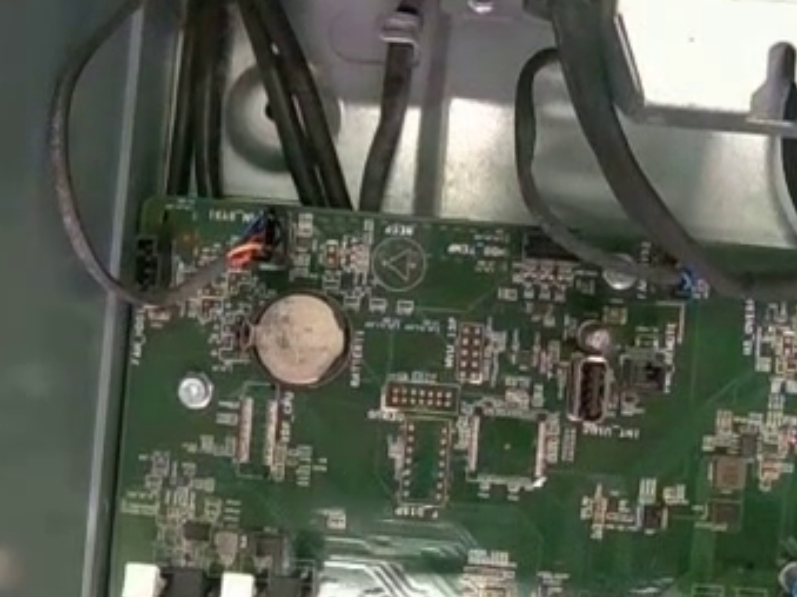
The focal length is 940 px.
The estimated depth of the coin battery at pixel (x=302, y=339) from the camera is 0.207 m.
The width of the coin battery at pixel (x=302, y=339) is 0.022 m.
